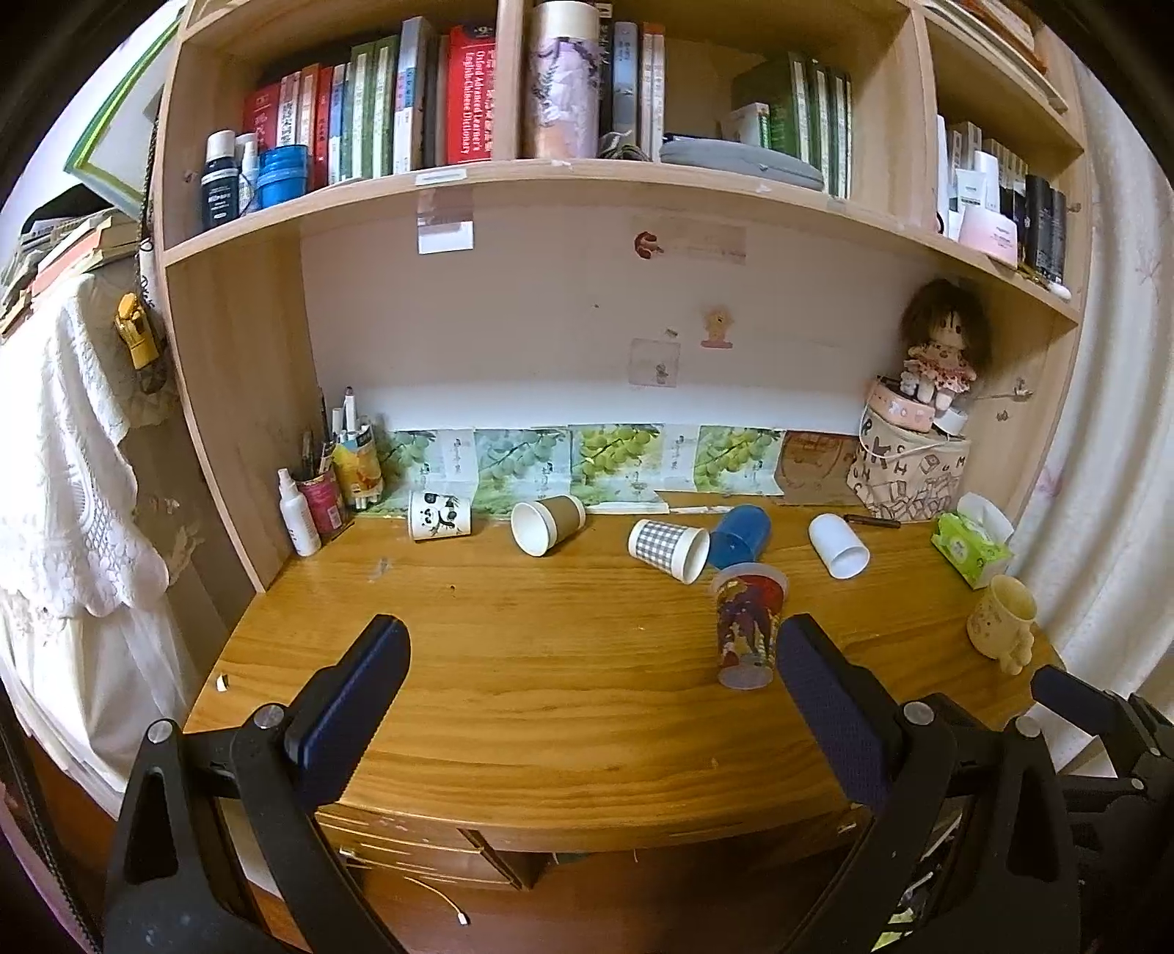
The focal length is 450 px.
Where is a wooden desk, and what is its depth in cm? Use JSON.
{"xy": [513, 660], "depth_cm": 44.0}
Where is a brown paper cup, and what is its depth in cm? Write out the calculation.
Pixel: (547, 523)
Opposite edges: (512, 532), (586, 519)
Size in pixels = sqrt((586 - 512)**2 + (532 - 519)**2) = 75 px
Actual size ~ 10.1 cm
Depth = focal length * actual size / size in pixels = 450 * 10.1 / 75 = 60.6 cm
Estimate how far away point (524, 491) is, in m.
0.719
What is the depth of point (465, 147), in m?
0.348
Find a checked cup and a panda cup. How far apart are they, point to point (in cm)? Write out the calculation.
Checked cup: at (668, 549), depth ~ 52.3 cm
Panda cup: at (439, 515), depth ~ 57.9 cm
Offset in the image plane ~ 29.3 cm
Depth offset = 57.9 - 52.3 = 5.6 cm
Total distance = sqrt(offset in the image plane**2 + depth offset**2) = sqrt(29.3**2 + 5.6**2) = 29.8 cm
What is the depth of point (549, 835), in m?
0.309
